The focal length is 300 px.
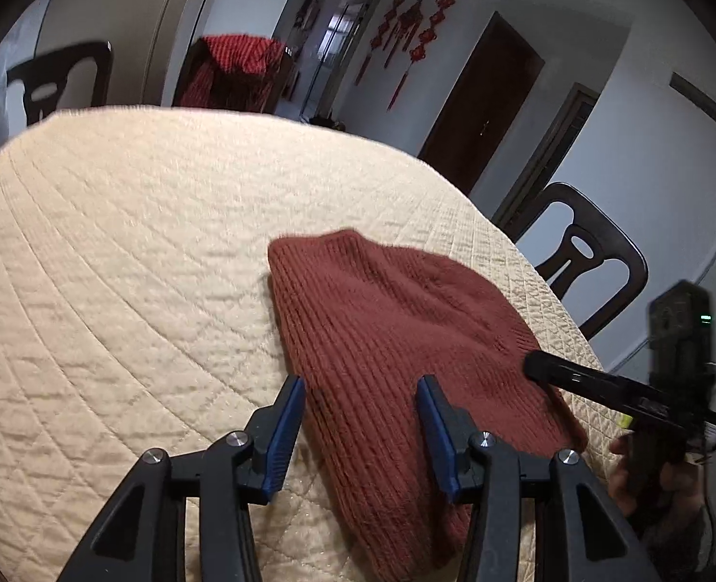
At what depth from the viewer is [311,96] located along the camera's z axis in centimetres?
344.6

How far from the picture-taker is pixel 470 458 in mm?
72

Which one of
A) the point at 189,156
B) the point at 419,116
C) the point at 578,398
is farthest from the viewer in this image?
the point at 419,116

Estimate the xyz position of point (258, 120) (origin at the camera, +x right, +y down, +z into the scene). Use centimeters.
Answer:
(-18.8, -32.6, 47.7)

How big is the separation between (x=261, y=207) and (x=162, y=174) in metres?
0.12

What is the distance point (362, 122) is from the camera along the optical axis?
110.73 inches

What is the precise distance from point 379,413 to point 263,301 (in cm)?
10.4

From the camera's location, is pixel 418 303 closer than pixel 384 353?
No

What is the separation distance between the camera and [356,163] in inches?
18.07

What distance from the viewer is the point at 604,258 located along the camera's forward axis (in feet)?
1.84

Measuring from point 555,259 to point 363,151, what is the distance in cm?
57.0

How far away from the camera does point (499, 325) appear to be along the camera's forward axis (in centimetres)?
19.5

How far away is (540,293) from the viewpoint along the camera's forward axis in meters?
0.39

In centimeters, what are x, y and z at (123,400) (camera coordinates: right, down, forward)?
(-11.4, 5.1, 10.3)

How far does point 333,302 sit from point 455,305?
0.09 m

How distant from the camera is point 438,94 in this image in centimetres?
202.5

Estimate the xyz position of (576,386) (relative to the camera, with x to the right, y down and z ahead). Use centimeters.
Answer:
(13.8, 5.8, 14.3)

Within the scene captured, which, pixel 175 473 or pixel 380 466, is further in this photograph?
pixel 380 466

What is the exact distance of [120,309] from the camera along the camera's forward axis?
0.442ft

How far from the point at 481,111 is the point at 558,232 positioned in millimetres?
2342

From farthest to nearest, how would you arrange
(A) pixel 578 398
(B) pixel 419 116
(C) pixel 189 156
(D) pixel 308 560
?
(B) pixel 419 116
(C) pixel 189 156
(A) pixel 578 398
(D) pixel 308 560
